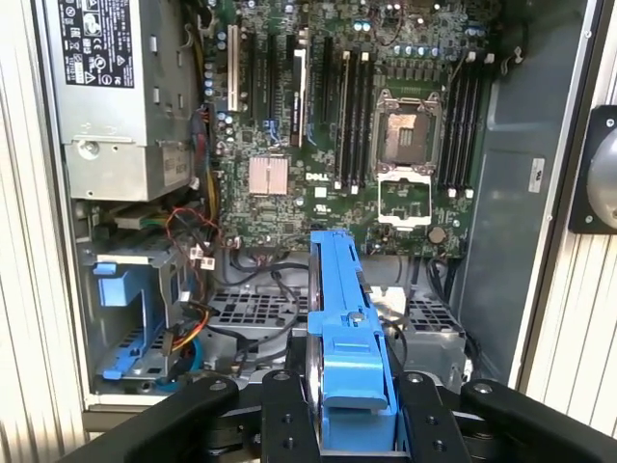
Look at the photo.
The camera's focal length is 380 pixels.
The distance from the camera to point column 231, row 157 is 454 mm.
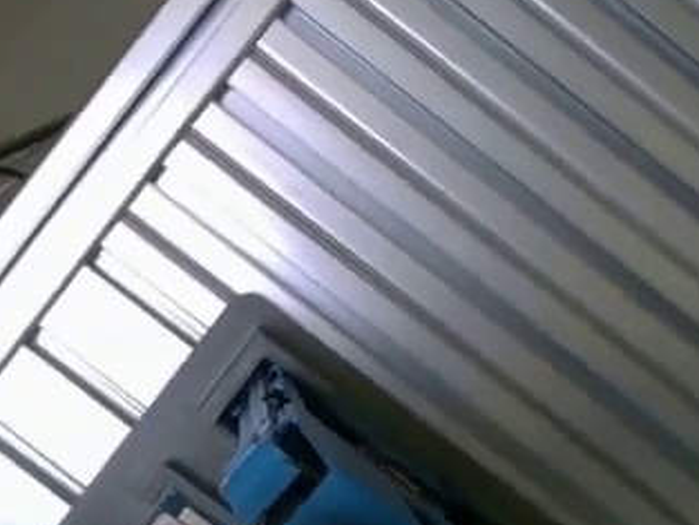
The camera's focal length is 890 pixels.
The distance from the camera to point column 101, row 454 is 337 mm.
